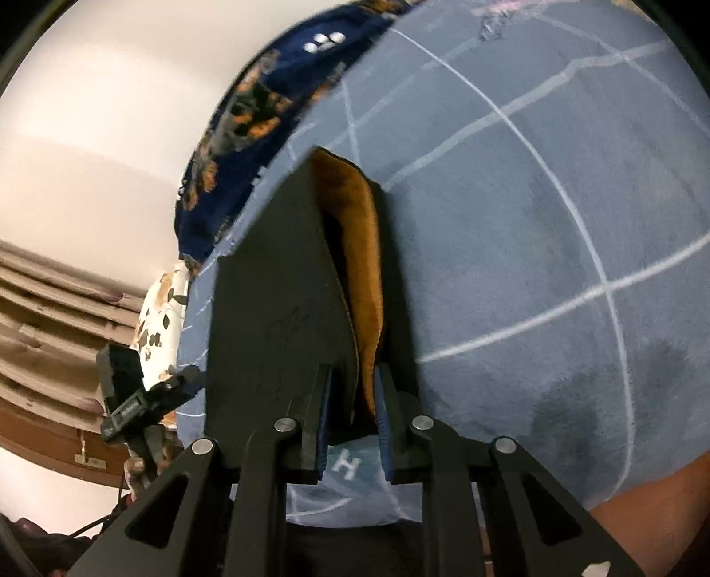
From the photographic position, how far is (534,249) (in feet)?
0.338

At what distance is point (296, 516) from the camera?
0.181 metres

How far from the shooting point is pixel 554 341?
0.289ft

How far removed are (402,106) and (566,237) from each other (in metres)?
0.199

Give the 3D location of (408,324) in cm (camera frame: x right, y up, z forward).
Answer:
(3.0, -1.3, 14.7)

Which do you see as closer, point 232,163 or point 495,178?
point 495,178

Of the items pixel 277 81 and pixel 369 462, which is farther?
pixel 277 81

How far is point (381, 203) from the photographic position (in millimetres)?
190

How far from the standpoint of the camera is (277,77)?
339 millimetres

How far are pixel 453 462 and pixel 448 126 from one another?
7.83 inches

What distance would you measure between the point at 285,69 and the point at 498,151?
1.358ft

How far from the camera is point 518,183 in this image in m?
0.114

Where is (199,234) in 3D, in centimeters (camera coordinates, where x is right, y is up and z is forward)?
(-37.5, 16.2, 59.1)

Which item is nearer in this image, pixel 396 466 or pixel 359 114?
pixel 396 466

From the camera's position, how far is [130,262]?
0.876m

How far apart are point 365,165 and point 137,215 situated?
2.951ft

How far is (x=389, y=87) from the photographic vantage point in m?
0.234

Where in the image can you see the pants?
[275,284]
